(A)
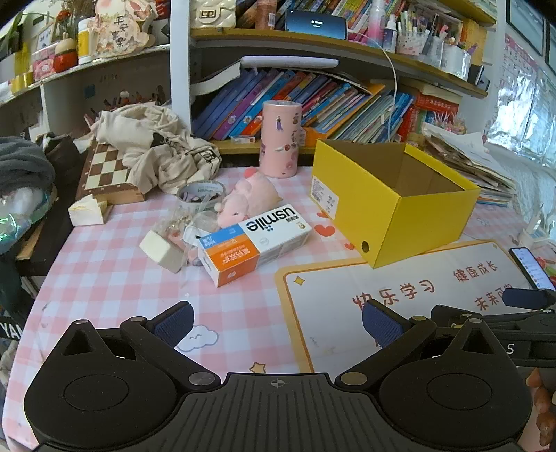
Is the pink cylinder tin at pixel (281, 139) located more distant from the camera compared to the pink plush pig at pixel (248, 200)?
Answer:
Yes
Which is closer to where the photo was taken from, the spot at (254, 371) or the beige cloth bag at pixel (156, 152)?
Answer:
The spot at (254, 371)
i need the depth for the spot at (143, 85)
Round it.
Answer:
Around 0.64 meters
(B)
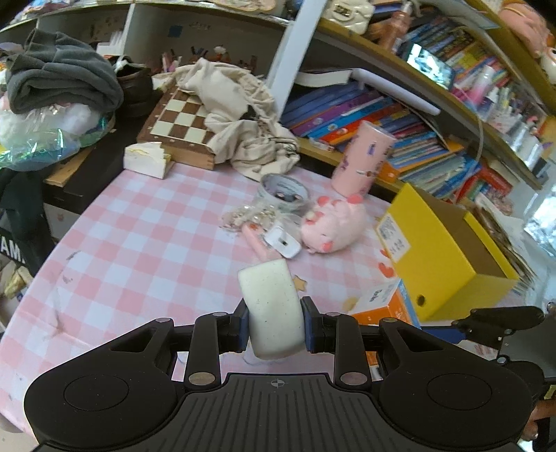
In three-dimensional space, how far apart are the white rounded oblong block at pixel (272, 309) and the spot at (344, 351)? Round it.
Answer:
Around 0.06 meters
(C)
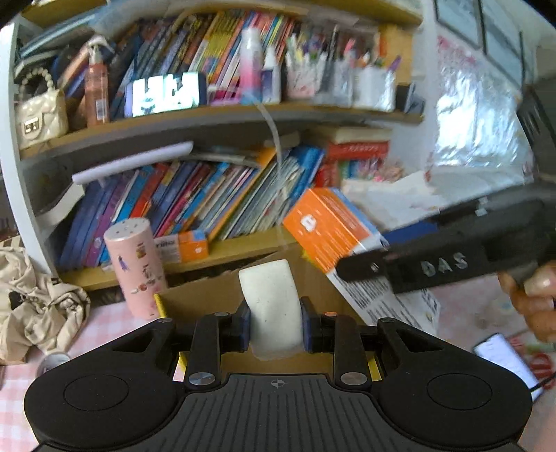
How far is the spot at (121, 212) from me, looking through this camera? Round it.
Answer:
Around 0.46 meters
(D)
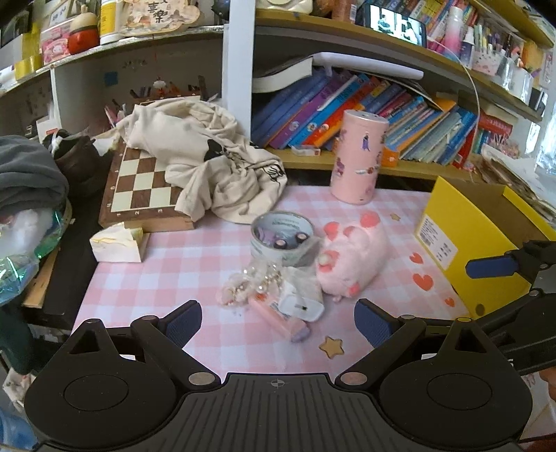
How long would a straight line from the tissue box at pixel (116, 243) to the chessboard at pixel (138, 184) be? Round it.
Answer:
Around 0.10 meters
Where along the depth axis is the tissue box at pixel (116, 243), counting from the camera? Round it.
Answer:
Around 0.30 meters
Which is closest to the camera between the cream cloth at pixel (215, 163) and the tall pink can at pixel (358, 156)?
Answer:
The cream cloth
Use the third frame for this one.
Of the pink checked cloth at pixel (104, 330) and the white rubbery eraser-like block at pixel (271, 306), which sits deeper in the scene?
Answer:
The pink checked cloth
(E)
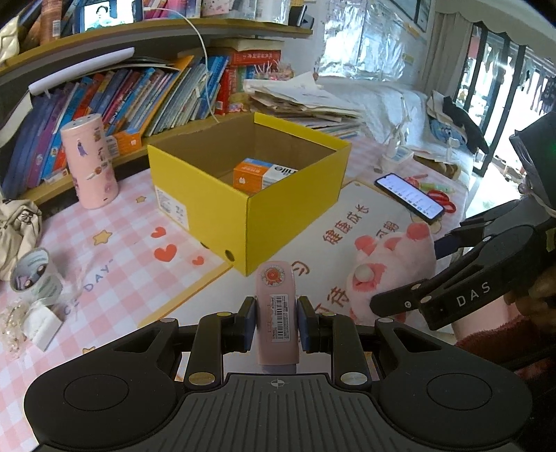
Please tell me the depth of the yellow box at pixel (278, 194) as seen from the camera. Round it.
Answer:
Around 0.29 meters
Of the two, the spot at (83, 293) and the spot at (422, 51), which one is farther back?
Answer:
The spot at (422, 51)
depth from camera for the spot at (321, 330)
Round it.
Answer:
Around 0.10 meters
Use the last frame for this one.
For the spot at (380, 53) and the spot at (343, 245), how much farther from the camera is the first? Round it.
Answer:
Around 1.19 meters
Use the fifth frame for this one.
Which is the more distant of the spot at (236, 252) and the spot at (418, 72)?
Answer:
The spot at (418, 72)
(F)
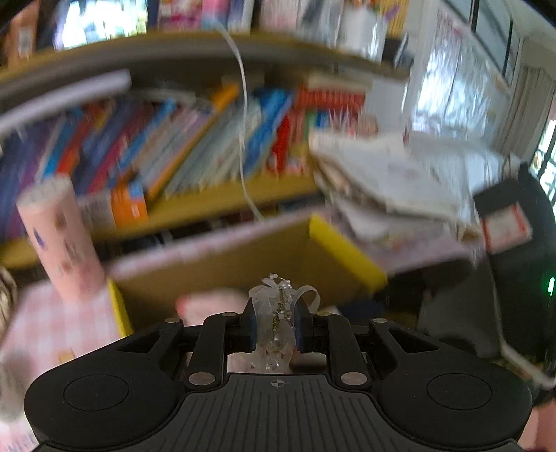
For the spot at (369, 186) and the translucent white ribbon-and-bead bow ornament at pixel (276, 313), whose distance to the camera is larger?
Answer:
The spot at (369, 186)
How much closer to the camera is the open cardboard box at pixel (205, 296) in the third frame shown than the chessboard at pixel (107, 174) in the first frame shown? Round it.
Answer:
0.10 meters
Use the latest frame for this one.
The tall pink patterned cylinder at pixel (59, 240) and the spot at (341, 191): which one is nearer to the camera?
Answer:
The tall pink patterned cylinder at pixel (59, 240)
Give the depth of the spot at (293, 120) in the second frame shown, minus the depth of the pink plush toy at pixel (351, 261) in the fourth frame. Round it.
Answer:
0.32 meters
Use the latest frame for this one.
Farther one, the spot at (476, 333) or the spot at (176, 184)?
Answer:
The spot at (176, 184)
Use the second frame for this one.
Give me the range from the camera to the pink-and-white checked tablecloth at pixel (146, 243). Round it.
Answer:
Around 0.28 meters
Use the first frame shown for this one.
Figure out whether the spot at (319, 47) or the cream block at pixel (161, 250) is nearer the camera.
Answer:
The cream block at pixel (161, 250)
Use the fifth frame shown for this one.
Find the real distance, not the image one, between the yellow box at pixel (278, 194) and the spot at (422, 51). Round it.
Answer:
Around 3.43 meters
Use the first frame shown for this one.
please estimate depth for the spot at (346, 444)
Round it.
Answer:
Around 0.04 meters
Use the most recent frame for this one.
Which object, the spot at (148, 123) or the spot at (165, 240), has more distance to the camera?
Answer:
The spot at (165, 240)
